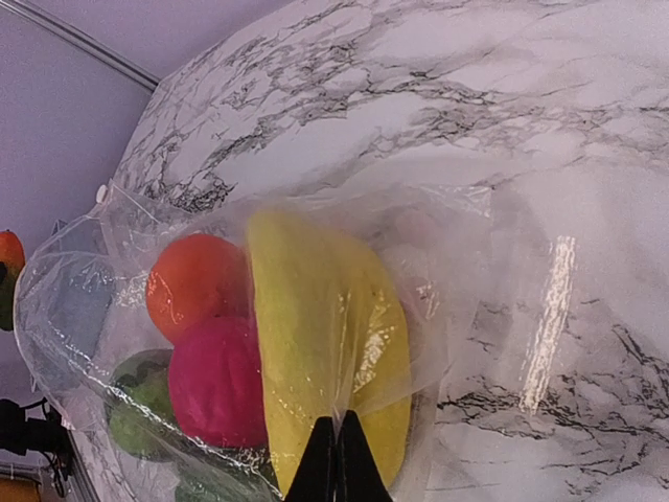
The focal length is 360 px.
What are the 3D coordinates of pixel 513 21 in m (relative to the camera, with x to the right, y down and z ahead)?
(0.123, -0.148, 0.182)

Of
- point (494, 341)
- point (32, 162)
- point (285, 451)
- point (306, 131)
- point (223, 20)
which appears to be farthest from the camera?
point (32, 162)

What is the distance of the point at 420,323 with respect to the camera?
0.523ft

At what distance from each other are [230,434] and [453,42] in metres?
0.27

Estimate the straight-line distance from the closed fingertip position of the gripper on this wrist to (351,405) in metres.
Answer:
0.02

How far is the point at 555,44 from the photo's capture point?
0.522 feet

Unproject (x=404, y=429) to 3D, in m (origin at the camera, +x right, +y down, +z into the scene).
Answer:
(0.031, 0.072, 0.129)

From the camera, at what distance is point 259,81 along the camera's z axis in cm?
35.8

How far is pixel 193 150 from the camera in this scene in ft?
1.33

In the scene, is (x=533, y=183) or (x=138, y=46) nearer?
(x=533, y=183)

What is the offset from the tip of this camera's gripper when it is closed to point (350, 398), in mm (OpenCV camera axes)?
(7, -1, 21)

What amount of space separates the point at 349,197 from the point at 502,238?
9.9cm

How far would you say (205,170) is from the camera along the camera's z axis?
0.36 meters

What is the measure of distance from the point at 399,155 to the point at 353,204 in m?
0.04

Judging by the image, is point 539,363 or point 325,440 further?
point 539,363

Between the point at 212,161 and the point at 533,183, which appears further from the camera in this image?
the point at 212,161

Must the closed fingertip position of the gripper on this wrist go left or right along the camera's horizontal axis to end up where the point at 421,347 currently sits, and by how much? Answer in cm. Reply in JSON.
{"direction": "right", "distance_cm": 4.2}

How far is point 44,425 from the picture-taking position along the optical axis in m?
0.46

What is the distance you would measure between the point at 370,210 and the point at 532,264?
97mm

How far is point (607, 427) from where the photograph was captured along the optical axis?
0.10 meters

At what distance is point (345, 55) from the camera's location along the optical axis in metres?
0.28

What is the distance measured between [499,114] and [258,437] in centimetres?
20.3

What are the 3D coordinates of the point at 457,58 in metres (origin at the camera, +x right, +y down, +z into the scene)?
(0.086, -0.124, 0.202)

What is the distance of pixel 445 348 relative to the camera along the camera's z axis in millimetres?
154

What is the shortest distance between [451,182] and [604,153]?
8.3 cm

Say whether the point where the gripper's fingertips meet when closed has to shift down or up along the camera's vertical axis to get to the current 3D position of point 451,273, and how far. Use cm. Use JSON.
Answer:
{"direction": "up", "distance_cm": 4.0}

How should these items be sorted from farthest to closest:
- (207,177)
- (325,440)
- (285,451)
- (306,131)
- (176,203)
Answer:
1. (176,203)
2. (207,177)
3. (306,131)
4. (285,451)
5. (325,440)
